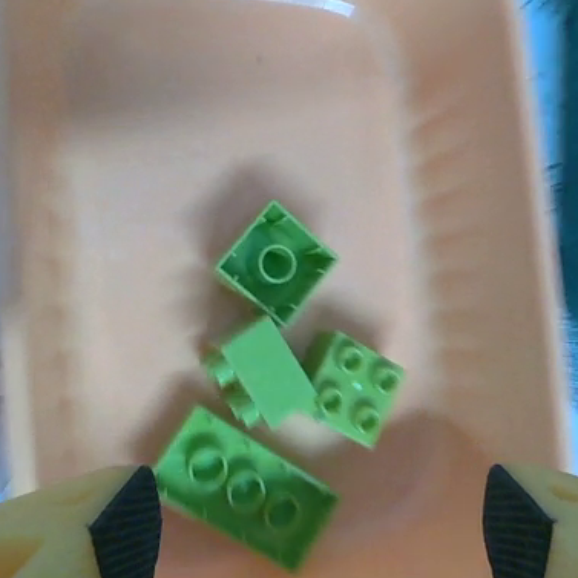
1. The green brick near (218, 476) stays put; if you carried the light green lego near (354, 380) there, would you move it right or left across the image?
left
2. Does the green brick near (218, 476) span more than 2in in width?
no
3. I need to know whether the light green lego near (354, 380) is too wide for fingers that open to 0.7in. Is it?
yes
